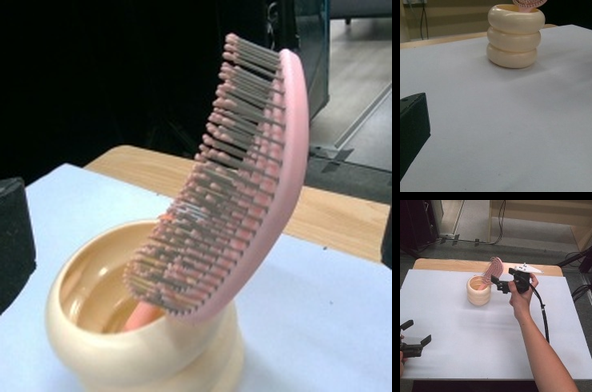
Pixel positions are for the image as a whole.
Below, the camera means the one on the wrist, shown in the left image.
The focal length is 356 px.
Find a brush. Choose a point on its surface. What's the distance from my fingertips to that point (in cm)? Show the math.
Where the fingertips would meet: pixel (210, 216), depth ≈ 11.2 cm
Brush: pixel (237, 188), depth ≈ 12.0 cm
Ahead = object depth - fingertip depth = 12.0 - 11.2 = 0.8 cm
Right of the fingertips ≈ 1.0 cm
Down from the fingertips ≈ -0.9 cm
Distance = sqrt(ahead^2 + right^2 + down^2) = sqrt(0.8^2 + 1.0^2 + (-0.9)^2) = 1.6 cm
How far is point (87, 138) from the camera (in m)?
1.314
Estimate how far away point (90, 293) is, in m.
0.213
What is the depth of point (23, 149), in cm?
117.7
